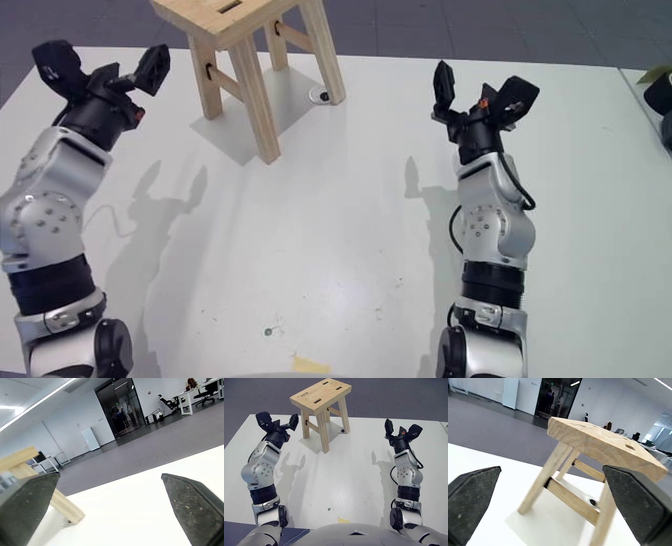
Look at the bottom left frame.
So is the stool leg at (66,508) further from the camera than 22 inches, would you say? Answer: no
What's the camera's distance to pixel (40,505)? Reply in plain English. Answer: Somewhere near 3 inches.
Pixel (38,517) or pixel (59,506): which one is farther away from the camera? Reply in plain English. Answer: That's pixel (59,506).
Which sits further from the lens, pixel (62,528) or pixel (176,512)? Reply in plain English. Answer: Pixel (62,528) is more distant.
